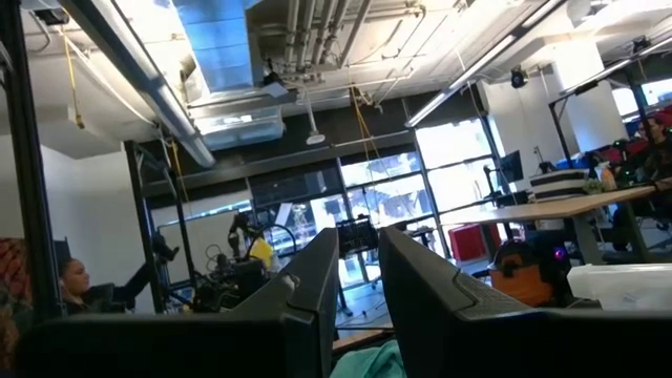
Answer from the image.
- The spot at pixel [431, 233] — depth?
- Approx. 5.0m.
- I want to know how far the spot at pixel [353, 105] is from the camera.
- Approx. 5.2m.
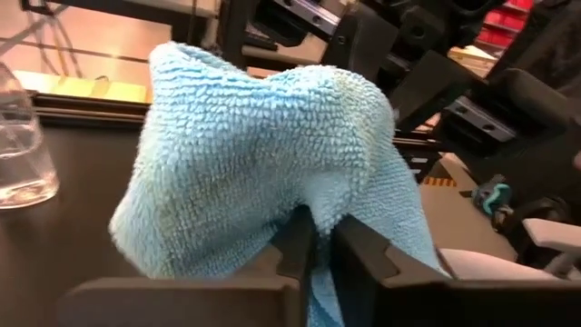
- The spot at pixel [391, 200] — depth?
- Approx. 0.1m.
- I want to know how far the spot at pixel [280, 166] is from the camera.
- Approx. 0.1m.
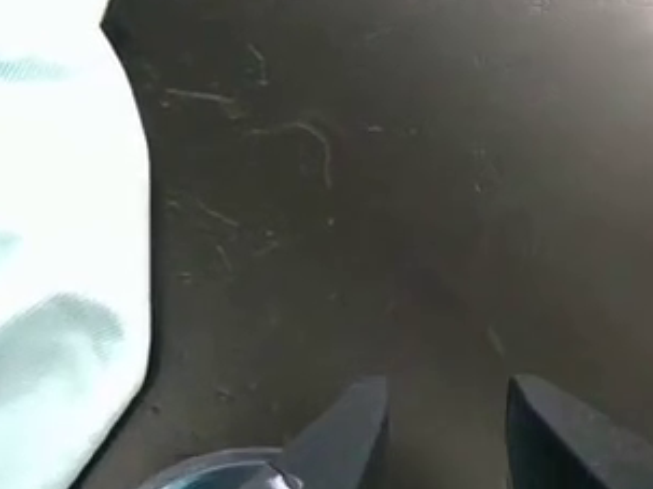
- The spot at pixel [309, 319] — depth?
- Approx. 0.2m.
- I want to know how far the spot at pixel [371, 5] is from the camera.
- Approx. 0.3m.
